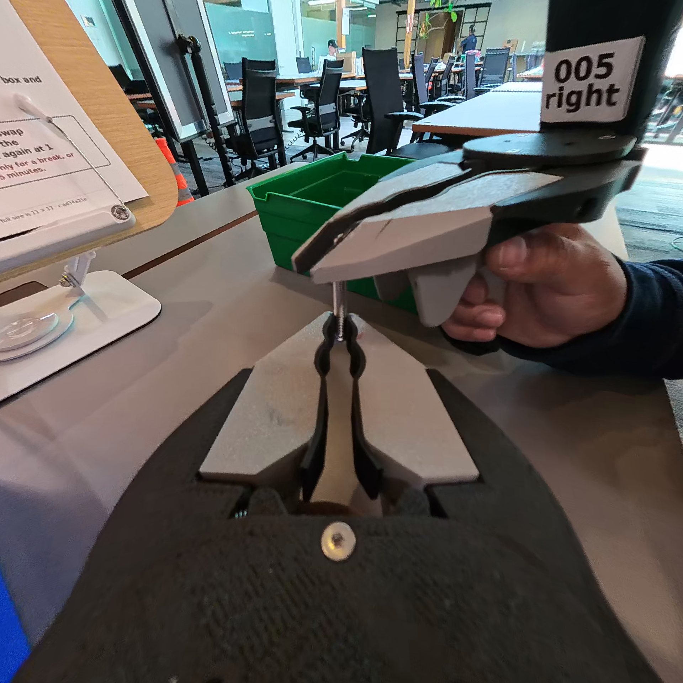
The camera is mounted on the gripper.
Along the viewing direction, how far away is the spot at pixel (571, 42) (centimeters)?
12.6 cm.
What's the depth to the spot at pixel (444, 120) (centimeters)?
155.2 cm.
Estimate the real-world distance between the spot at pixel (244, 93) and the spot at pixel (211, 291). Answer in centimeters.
282.4 cm.
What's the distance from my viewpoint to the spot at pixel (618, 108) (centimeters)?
12.9 cm.
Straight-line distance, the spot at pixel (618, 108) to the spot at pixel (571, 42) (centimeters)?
3.5 cm.
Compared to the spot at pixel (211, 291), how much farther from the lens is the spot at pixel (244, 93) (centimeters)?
195.5 cm.
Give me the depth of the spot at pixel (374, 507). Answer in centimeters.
18.1 cm.
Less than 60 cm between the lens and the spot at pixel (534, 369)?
Yes.
